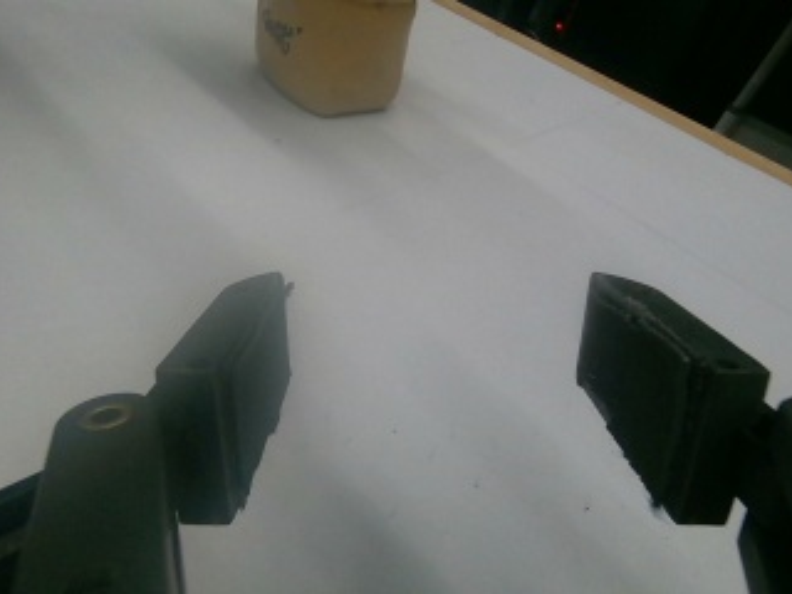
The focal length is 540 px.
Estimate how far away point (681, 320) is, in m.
0.081
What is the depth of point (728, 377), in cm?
6.7
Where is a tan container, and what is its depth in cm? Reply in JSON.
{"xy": [335, 48], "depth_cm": 25.3}
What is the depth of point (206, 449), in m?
0.072
